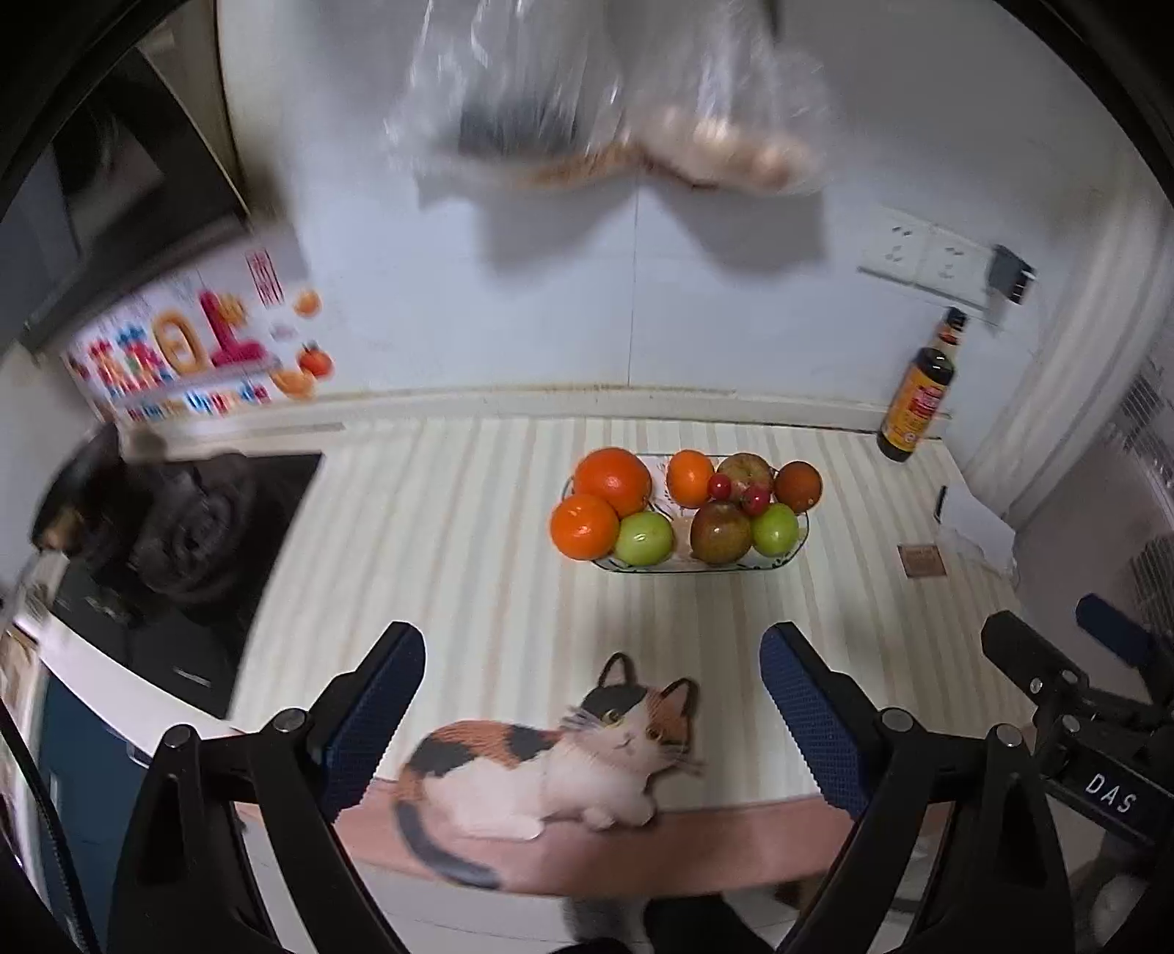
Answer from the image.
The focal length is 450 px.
Can you confirm whether the brown fruit at (723, 534) is wider than 2.7 centimetres?
[A] No
[B] Yes
[B] Yes
Horizontally in the photo, is the path from the dark bottle to the small red fruit at (719, 485) to the right or to the left?
[A] left
[B] right
[A] left
which direction does the dark bottle need to be dragged to reach the calico cat decal, right or left?
[A] right
[B] left
[B] left
In the picture, would the brown fruit at (723, 534) be moved right or left to get to the calico cat decal?
[A] right
[B] left
[B] left
Quick one: in the image, is the brown fruit at (723, 534) down or up from the calico cat decal?
[A] up
[B] down
[A] up
Toward the calico cat decal, does the small red fruit at (719, 485) need to move up or down in the image?
[A] up
[B] down
[B] down
